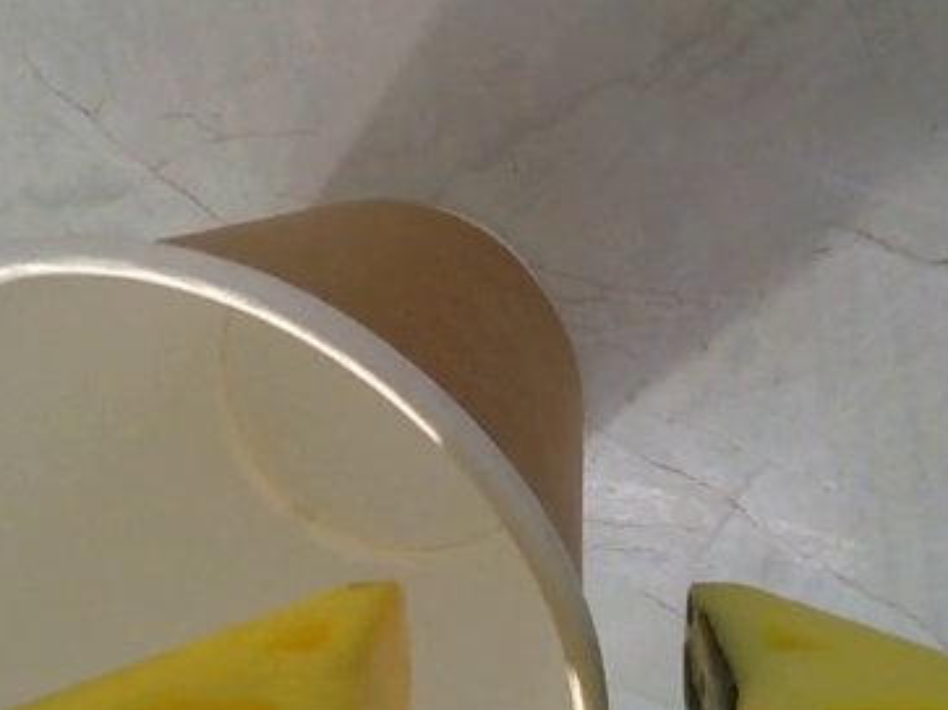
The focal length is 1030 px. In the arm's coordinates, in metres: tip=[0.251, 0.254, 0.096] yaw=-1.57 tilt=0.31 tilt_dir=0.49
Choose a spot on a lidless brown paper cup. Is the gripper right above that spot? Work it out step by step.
Lidless brown paper cup: at (97, 481)
Spot straight below the gripper: (614, 366)
Gap right in the picture ≈ -0.070 m
Gap up in the picture ≈ -0.006 m
Picture right, in the arm's axes = (cos(yaw), sin(yaw)) = (cos(-1.57), sin(-1.57)) = (0.001, -1.000)
Picture up, in the arm's axes = (-sin(yaw), cos(yaw)) = (1.000, 0.001)
Move = gap right · picture right + gap up · picture up = -0.070 · (0.001, -1.000) + (-0.006) · (1.000, 0.001) = (-0.006, 0.070) m
Goal = tip + move = (0.251, 0.254) + (-0.006, 0.070) = (0.245, 0.324) m
Length of the move = √((-0.006)² + 0.070²) = 0.070 m
Lined up (within 0.02 m)? 0.070 ≥ 0.02, so no
